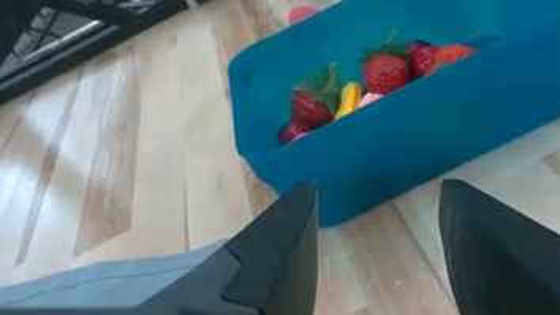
Question: Distance from the surface at (315, 16) to the surface at (38, 72) (metres)?
Answer: 0.525 m

Question: What's the camera's distance to the surface at (211, 59) (metres)?
Answer: 0.536 m

Question: Is it more than 0.3 m from the camera to the surface at (242, 26)? Answer yes or no.
Answer: yes

Question: Out of the surface at (136, 298) and the surface at (339, 268), which is closer in?
Answer: the surface at (339, 268)

Question: Measure the straight-line distance from the surface at (339, 268) to the surface at (136, 298). Answer in metres.
Answer: 0.125 m

Question: Are the camera and the surface at (41, 233) separated by more than 0.33 m? Answer yes or no.
Answer: yes

Question: Nearer to camera: the surface at (38, 72), or the surface at (315, 16)?
Answer: the surface at (315, 16)

